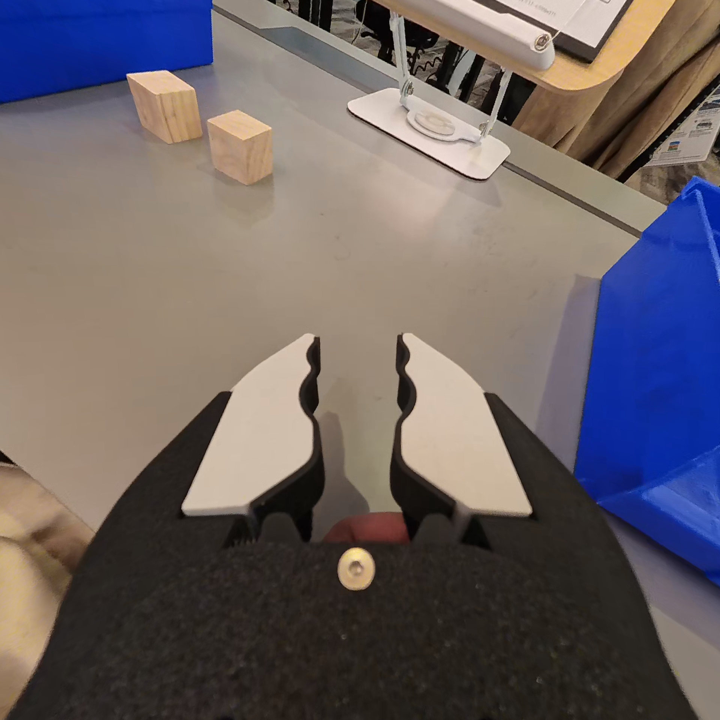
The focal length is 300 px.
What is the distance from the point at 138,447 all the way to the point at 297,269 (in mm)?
159

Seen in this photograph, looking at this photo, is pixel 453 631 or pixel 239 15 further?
pixel 239 15

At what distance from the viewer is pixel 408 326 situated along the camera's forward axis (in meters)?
0.24

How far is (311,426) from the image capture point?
8.1 centimetres

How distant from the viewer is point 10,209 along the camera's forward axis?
0.21 m

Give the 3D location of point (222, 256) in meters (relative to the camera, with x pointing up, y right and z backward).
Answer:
(0.079, -0.105, -0.230)

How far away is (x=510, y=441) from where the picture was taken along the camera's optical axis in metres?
0.08

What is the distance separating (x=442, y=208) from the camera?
341 mm

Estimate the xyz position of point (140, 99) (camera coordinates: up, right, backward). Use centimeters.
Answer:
(23.5, -19.8, -27.3)

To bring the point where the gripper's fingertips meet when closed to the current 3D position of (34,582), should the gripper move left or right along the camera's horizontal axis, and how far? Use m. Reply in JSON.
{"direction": "left", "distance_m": 0.171}

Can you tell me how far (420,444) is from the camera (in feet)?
0.25

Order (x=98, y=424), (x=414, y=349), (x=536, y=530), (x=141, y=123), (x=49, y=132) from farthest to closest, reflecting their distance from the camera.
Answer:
1. (x=141, y=123)
2. (x=49, y=132)
3. (x=98, y=424)
4. (x=414, y=349)
5. (x=536, y=530)

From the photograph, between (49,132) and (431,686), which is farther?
(49,132)

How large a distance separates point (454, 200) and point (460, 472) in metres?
0.37

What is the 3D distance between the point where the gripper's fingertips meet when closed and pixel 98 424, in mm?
138

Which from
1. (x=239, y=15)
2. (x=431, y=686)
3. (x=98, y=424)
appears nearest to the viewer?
(x=431, y=686)

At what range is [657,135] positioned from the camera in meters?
1.10

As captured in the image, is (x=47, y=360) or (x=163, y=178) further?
(x=163, y=178)

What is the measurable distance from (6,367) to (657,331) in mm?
376

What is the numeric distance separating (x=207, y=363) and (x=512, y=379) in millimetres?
215

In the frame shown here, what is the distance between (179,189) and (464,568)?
32.5 centimetres

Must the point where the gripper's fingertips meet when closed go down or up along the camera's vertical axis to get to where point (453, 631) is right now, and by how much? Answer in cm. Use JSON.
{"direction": "down", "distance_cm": 4.8}

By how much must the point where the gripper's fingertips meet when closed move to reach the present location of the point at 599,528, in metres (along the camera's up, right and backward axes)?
(-0.042, 0.048, 0.084)

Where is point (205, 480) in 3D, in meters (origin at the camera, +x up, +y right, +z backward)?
(-0.027, -0.034, -0.067)

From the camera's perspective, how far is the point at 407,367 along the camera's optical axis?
104 millimetres

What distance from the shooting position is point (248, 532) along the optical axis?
0.06 metres

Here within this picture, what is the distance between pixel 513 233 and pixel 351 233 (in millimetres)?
198
